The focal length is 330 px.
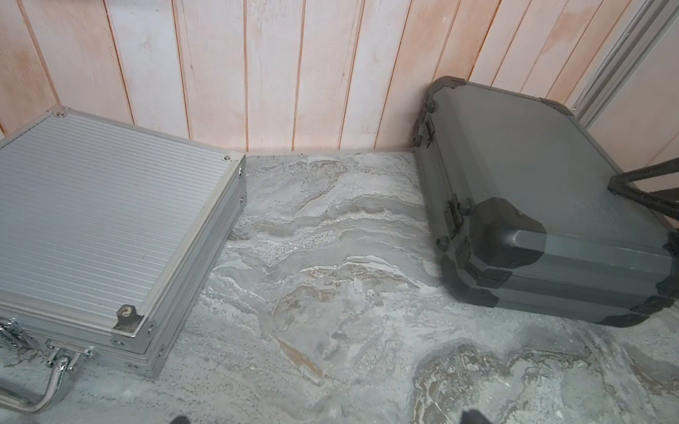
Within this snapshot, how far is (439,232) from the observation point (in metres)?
0.376

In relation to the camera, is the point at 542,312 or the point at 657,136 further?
the point at 657,136

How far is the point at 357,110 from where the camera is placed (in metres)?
0.510

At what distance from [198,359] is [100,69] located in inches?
12.77

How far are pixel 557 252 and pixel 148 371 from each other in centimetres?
33.7

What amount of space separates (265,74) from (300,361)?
1.103ft

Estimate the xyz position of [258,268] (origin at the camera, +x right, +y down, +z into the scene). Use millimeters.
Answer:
(-83, 55, 321)

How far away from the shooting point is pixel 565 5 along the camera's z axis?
522 mm

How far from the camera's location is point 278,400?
0.787 ft

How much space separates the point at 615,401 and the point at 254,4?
525mm

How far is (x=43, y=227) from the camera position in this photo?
0.235 m

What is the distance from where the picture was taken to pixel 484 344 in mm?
311

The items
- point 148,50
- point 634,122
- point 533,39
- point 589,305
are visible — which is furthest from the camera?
point 634,122

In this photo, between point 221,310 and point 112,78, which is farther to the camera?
point 112,78

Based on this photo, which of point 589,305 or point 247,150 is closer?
point 589,305

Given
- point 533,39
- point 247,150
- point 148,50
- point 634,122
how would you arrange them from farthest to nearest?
point 634,122 > point 533,39 > point 247,150 > point 148,50

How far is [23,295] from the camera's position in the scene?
0.197m

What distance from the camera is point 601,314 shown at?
1.092 ft

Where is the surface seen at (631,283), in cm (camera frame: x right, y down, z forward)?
(26.3, 6.2, 29.9)

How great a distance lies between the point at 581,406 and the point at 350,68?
0.440 m

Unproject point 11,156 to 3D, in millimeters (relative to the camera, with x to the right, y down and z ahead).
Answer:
(-286, -45, 276)

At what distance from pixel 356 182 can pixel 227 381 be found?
0.937ft

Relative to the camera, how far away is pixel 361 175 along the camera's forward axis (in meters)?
0.462
